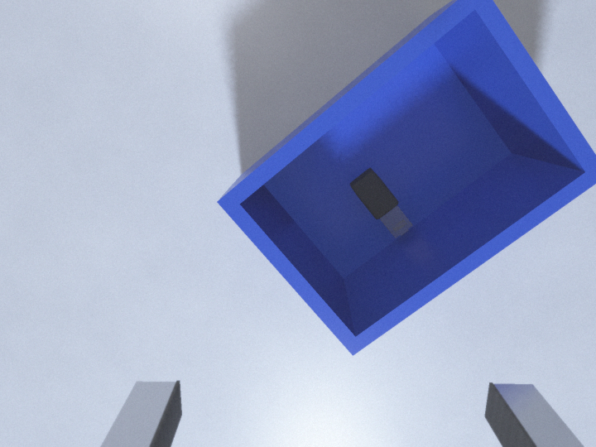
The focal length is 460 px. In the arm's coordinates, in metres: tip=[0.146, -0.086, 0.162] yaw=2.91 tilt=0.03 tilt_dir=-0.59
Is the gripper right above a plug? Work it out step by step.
Plug: pixel (381, 202)
Where the gripper would land: (318, 223)
Offset right in the image ≈ 0.032 m
Offset up in the image ≈ 0.015 m
Image right, in the arm's axes = (cos(yaw), sin(yaw)) = (cos(2.91), sin(2.91)) = (-0.973, 0.230)
Image up, in the arm's axes = (-sin(yaw), cos(yaw)) = (-0.230, -0.973)
Move = offset right × image right + offset up × image up = 0.032 × (-0.973, 0.230) + 0.015 × (-0.230, -0.973) = (-0.035, -0.007) m
Target = tip + move = (0.146, -0.086) + (-0.035, -0.007) = (0.111, -0.093) m
Length of the move = √((-0.035)² + (-0.007)²) = 0.036 m
Lined up (within 0.02 m)? 0.036 ≥ 0.02, so no
